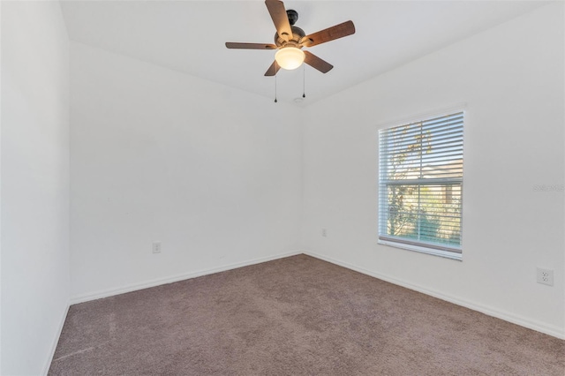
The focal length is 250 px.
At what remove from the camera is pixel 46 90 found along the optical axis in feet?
5.32

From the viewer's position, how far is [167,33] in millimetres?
2240

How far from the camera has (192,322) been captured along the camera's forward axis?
6.68ft

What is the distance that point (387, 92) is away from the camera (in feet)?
9.62

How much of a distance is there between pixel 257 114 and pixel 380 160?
182 cm

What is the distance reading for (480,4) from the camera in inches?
73.9

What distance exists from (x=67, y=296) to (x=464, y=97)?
4.00 m

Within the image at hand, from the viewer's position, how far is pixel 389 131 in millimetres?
2975

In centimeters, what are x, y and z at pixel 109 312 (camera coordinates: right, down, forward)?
(-151, 109, 218)

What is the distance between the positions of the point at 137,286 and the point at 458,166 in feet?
11.3

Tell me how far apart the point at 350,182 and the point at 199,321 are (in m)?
2.38

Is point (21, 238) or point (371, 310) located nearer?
point (21, 238)

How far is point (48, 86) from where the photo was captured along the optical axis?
166cm

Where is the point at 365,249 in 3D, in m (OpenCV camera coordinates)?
(1.06, 0.78, 3.18)

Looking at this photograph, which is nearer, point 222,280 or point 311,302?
point 311,302

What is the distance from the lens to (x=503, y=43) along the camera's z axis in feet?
6.85

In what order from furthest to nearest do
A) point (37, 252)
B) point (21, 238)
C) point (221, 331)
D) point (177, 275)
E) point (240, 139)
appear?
1. point (240, 139)
2. point (177, 275)
3. point (221, 331)
4. point (37, 252)
5. point (21, 238)

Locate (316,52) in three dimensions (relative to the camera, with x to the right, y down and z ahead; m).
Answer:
(0.34, -1.36, 2.51)

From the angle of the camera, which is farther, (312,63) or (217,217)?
(217,217)

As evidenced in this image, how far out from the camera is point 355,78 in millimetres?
3105

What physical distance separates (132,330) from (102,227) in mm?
1100

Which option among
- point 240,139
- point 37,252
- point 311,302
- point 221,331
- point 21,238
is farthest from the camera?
point 240,139

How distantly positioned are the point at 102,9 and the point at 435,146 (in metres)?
3.17
